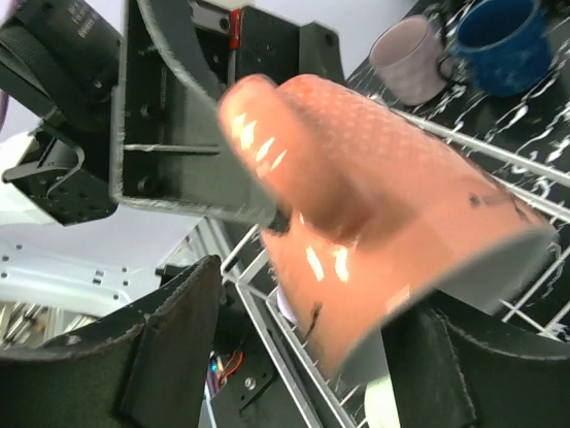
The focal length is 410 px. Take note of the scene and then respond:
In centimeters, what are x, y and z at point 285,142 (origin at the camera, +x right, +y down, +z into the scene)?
(0.0, -1.5, 8.3)

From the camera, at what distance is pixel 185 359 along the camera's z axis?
0.102 m

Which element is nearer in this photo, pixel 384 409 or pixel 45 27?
pixel 45 27

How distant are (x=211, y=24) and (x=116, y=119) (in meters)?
0.070

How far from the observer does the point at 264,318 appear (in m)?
0.535

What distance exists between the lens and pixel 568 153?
390 mm

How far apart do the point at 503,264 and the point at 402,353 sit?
0.042 meters

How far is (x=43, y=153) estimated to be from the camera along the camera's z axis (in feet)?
0.965

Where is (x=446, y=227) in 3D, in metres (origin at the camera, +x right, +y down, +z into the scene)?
(0.038, 0.003, 0.094)

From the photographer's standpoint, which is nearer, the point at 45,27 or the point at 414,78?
the point at 45,27

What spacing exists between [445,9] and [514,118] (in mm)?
282

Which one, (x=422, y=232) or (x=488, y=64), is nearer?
(x=422, y=232)

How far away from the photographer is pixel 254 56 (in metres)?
0.205

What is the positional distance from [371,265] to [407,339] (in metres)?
0.020

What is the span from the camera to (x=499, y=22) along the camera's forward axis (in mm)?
464

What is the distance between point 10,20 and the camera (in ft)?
0.667

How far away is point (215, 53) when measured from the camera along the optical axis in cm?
20.6

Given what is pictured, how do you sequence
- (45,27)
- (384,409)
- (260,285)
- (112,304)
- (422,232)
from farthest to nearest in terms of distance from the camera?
(260,285), (112,304), (384,409), (45,27), (422,232)

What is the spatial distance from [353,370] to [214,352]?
457 mm

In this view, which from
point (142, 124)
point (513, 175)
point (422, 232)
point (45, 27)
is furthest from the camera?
point (513, 175)

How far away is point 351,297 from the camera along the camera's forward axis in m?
0.103

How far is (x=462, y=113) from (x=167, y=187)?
1.484ft

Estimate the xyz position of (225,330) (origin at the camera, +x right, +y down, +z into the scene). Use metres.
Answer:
(-0.077, 0.151, 0.526)
